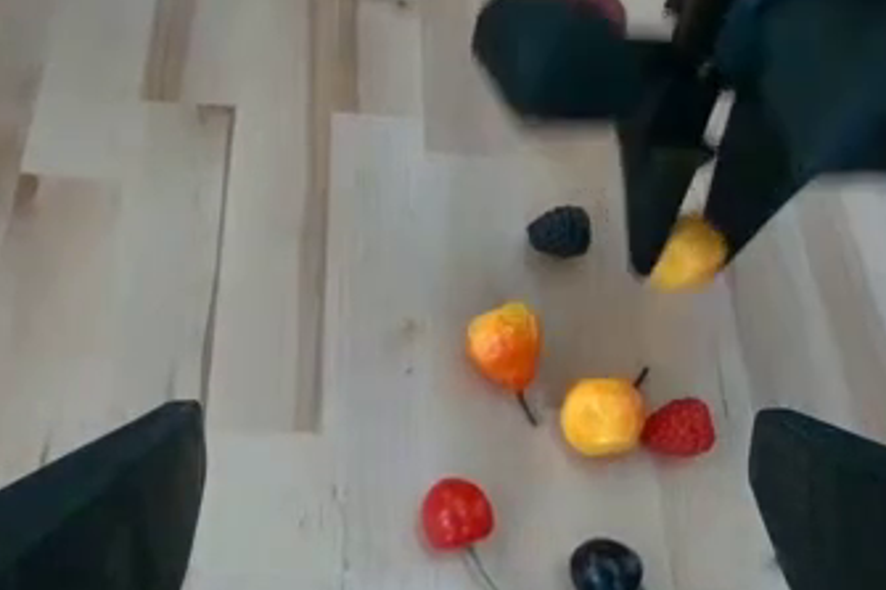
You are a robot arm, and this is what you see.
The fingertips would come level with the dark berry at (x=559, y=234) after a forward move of 25.2 centimetres.
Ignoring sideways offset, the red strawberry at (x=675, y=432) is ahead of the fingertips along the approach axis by 19.1 centimetres.
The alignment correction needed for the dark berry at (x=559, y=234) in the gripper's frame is 5.4 centimetres to the right and 4.6 centimetres down.
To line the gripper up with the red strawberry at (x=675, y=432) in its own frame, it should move 9.2 centimetres to the right and 10.6 centimetres down.
